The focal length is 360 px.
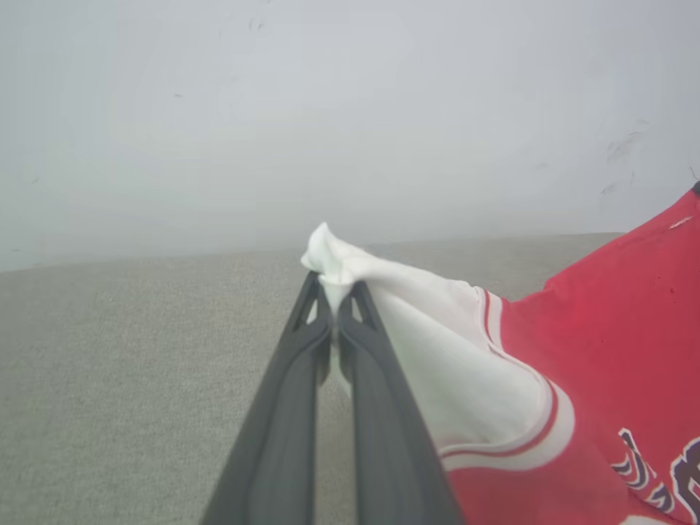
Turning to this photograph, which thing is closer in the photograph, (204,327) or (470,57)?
(204,327)

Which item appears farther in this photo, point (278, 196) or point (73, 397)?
point (278, 196)

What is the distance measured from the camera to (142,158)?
0.51m

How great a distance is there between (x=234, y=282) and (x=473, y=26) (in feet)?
1.65

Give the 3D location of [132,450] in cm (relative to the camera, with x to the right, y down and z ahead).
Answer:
(-14.4, 12.5, 23.4)

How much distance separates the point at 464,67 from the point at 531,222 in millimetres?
376

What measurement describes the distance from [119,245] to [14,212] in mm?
146

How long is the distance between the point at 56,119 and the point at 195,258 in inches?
10.77

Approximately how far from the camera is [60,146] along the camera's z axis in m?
0.47

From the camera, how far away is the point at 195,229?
0.58 meters

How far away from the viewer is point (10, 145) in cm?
45.6

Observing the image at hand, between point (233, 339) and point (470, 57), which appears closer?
point (233, 339)

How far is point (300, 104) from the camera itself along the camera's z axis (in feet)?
1.69

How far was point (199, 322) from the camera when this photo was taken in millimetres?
336

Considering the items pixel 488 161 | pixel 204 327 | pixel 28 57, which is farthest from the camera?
pixel 488 161

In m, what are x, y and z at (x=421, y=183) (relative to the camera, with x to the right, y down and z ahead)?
(0.131, -0.144, 0.640)

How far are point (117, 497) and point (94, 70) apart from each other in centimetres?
48.4

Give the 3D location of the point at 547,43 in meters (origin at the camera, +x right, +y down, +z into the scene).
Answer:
(0.322, -0.356, 0.552)

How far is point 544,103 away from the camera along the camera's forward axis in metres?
0.61

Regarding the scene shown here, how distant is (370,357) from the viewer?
2.95 inches

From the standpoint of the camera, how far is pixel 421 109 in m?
0.56

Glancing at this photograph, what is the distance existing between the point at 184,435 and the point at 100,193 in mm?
436

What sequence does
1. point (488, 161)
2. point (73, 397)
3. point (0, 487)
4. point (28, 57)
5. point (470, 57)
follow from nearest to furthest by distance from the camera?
point (0, 487)
point (73, 397)
point (28, 57)
point (470, 57)
point (488, 161)
